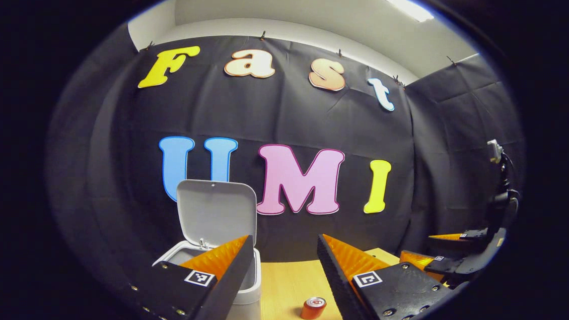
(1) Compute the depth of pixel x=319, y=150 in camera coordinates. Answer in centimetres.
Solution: Pixel x=319, y=150 is at a depth of 64.5cm.
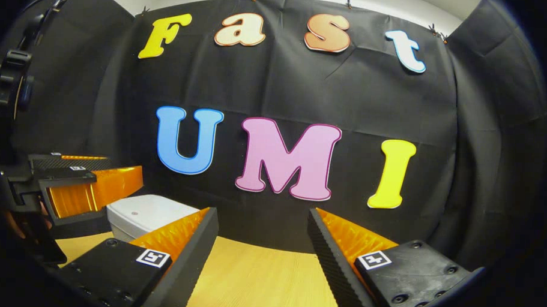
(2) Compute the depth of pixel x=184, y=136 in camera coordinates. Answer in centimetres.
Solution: Pixel x=184, y=136 is at a depth of 71.4cm.
